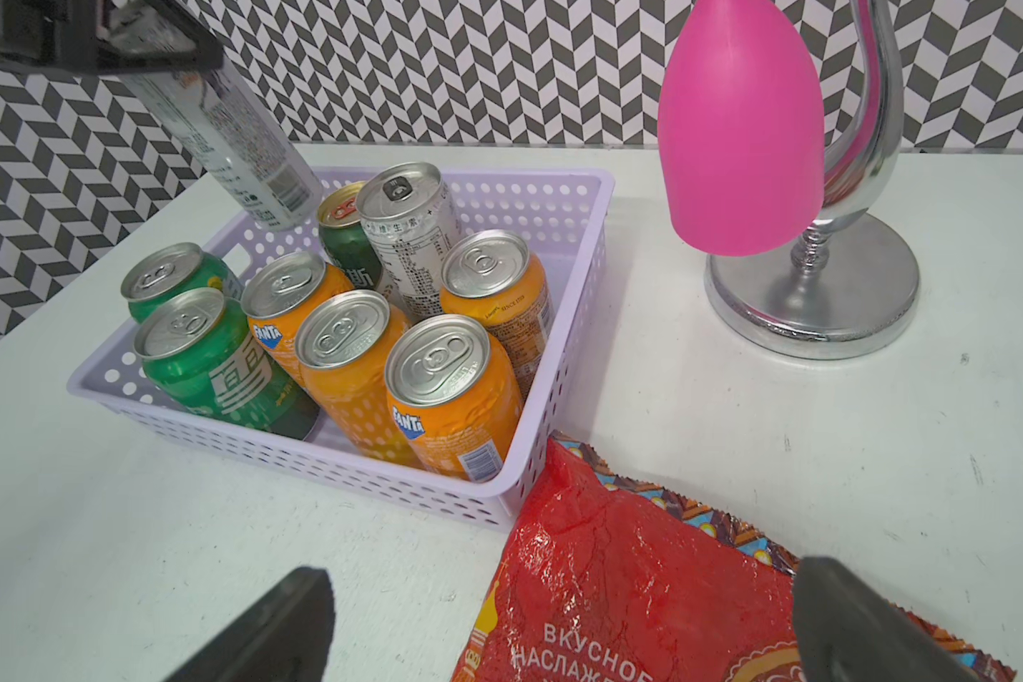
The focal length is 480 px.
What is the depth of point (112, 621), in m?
0.29
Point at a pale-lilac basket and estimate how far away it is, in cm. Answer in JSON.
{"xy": [286, 450], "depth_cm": 27.1}
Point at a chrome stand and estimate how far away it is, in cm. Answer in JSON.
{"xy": [813, 294], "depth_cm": 33.7}
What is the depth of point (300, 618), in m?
0.08
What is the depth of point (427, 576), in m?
0.28
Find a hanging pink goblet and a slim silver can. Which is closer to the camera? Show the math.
Hanging pink goblet: pixel (738, 139), depth ≈ 21.6 cm
Slim silver can: pixel (411, 228), depth ≈ 28.6 cm
Depths: 21.6 < 28.6
Closer to the camera: hanging pink goblet
